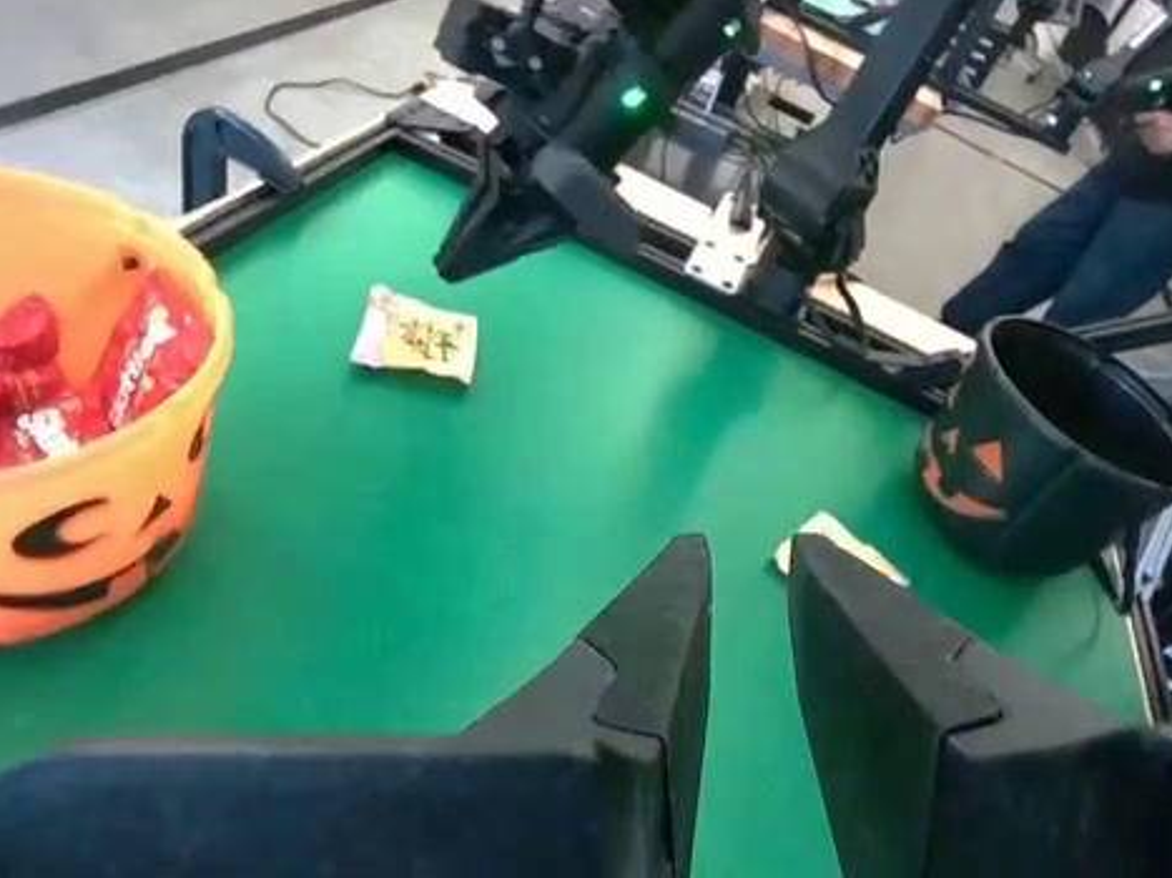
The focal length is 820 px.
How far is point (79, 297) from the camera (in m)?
0.376
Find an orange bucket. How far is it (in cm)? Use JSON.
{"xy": [16, 548], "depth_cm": 27.8}
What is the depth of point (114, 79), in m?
2.162
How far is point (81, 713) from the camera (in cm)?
33.2
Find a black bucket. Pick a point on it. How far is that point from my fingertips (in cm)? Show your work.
Where the fingertips would meet: pixel (758, 575), depth ≈ 11.0 cm
Black bucket: pixel (1060, 455), depth ≈ 51.2 cm
Forward = object depth - fingertip depth = 51.2 - 11.0 = 40.2 cm
Right of the fingertips ≈ 22.8 cm
Down from the fingertips ≈ -0.5 cm
Total distance = √(forward² + right² + down²) = √(40.2² + 22.8² + (-0.5)²) = 46.2 cm
